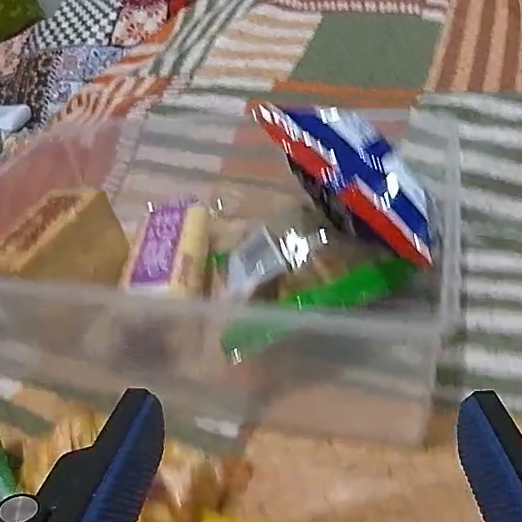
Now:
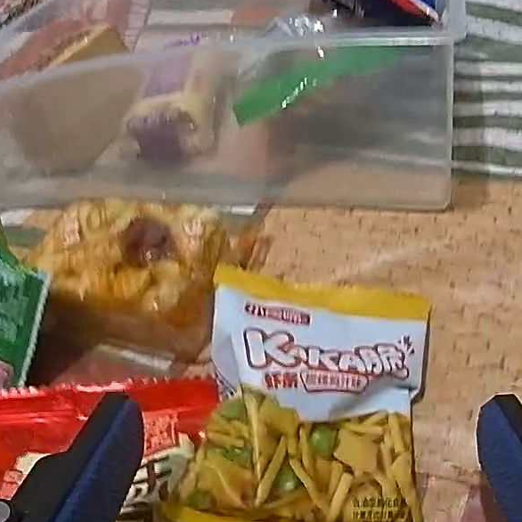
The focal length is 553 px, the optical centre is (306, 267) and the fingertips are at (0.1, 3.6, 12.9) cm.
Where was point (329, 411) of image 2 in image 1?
out of view
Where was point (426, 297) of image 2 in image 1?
out of view
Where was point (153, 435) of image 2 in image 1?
out of view
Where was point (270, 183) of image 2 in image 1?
[253, 397]
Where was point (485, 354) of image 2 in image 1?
out of view
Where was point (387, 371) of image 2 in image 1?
out of view
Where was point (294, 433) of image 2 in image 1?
out of view
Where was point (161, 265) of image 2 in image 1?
[154, 512]
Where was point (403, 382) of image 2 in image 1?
out of view
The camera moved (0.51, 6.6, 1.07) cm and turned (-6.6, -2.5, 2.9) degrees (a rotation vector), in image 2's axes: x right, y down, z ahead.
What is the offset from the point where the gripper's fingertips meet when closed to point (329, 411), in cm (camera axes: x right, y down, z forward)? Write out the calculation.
In image 1: out of view, so can't triangulate
Estimated depth ≈ 13.8 cm
Right of the camera = (x - centre x) × depth / focal length = (329 - 306) × 13.8 / 553 = 0.6 cm
Down from the camera = (y - centre y) × depth / focal length = (411 - 267) × 13.8 / 553 = 3.6 cm
From the fingertips = (right, down, depth) - fingertips = (0.6, 3.6, 13.8) - (0.1, 3.6, 12.9) = (0.5, 0.0, 0.9) cm
Is that point where the fingertips would close? maybe
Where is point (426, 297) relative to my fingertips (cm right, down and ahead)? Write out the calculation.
In image 1: out of view, so can't triangulate
Estimated depth ≈ 17.5 cm
Right of the camera = (x - centre x) × depth / focal length = (426 - 306) × 17.5 / 553 = 3.8 cm
Down from the camera = (y - centre y) × depth / focal length = (297 - 267) × 17.5 / 553 = 0.9 cm
From the fingertips = (right, down, depth) - fingertips = (3.8, 0.9, 17.5) - (0.1, 3.6, 12.9) = (3.7, -2.7, 4.6) cm
Is that point where the fingertips would close? no
